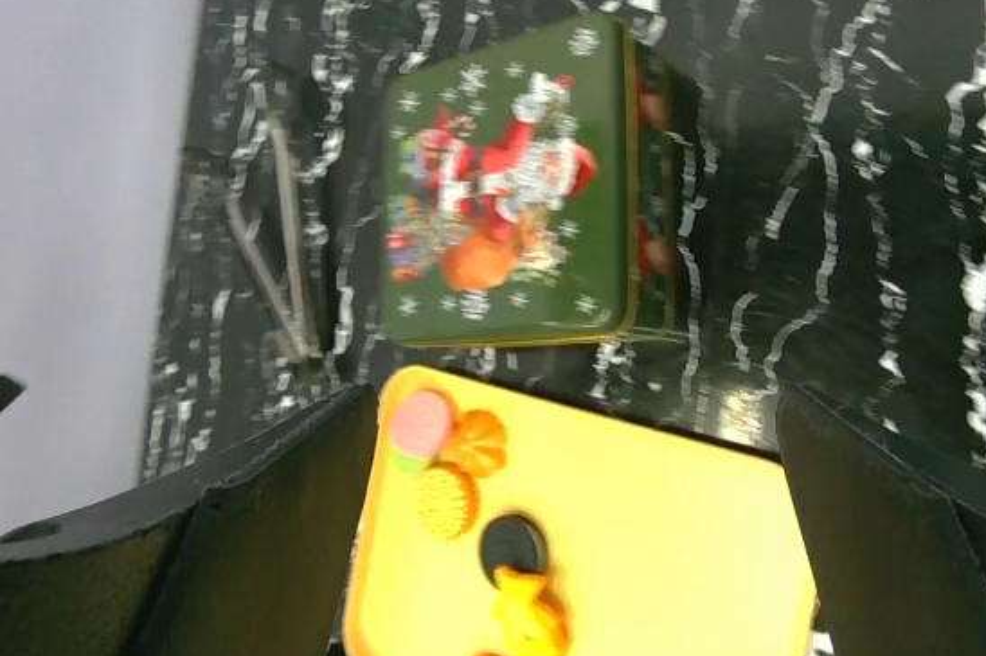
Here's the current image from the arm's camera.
* **dist the pink cookie seen at (421, 419) to the tray seen at (681, 577) (inches):** 7.7
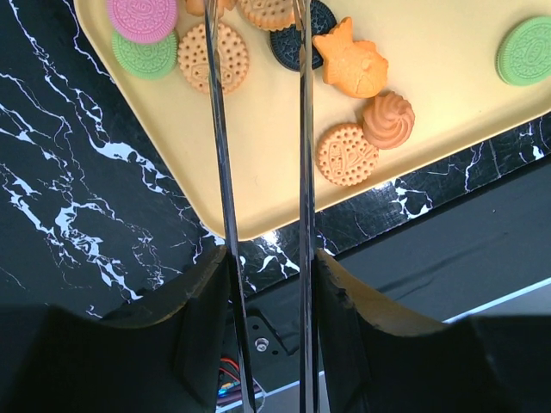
* **dist the swirl cookie seen at (389, 118) to the orange fish-shaped cookie seen at (355, 68) (inches):** 1.7
